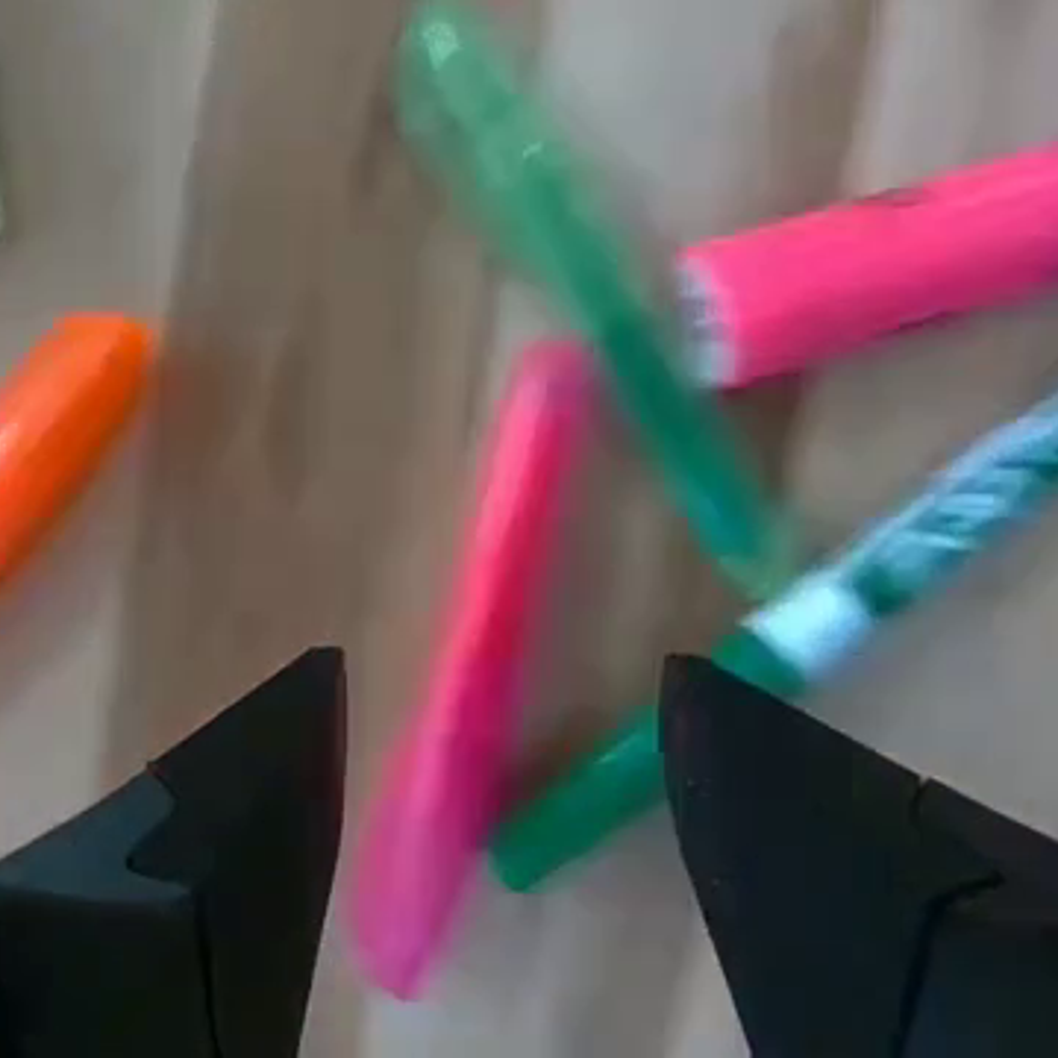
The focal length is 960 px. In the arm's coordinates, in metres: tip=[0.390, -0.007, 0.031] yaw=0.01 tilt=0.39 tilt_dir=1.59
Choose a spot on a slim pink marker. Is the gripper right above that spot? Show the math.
Slim pink marker: at (474, 636)
Spot straight below the gripper: (512, 686)
Error right in the image ≈ -0.005 m
Error up in the image ≈ 0.006 m
Image right, in the arm's axes = (cos(yaw), sin(yaw)) = (cos(0.01), sin(0.01)) = (1.000, 0.010)
Image up, in the arm's axes = (-sin(yaw), cos(yaw)) = (-0.010, 1.000)
Move = error right × image right + error up × image up = -0.005 × (1.000, 0.010) + 0.006 × (-0.010, 1.000) = (-0.005, 0.006) m
Target = tip + move = (0.390, -0.007) + (-0.005, 0.006) = (0.385, -0.001) m
Distance to move = √((-0.005)² + 0.006²) = 0.008 m
Lined up (within 0.02 m)? 0.008 < 0.02, so yes
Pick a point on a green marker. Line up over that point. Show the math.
Green marker: at (583, 280)
Spot straight below the gripper: (512, 686)
Error right in the image ≈ 0.009 m
Error up in the image ≈ 0.054 m
Image right, in the arm's axes = (cos(yaw), sin(yaw)) = (cos(0.01), sin(0.01)) = (1.000, 0.010)
Image up, in the arm's axes = (-sin(yaw), cos(yaw)) = (-0.010, 1.000)
Move = error right × image right + error up × image up = 0.009 × (1.000, 0.010) + 0.054 × (-0.010, 1.000) = (0.008, 0.054) m
Target = tip + move = (0.390, -0.007) + (0.008, 0.054) = (0.398, 0.047) m
Distance to move = √(0.008² + 0.054²) = 0.055 m
Already lined up (within 0.02 m)? 0.055 ≥ 0.02, so no
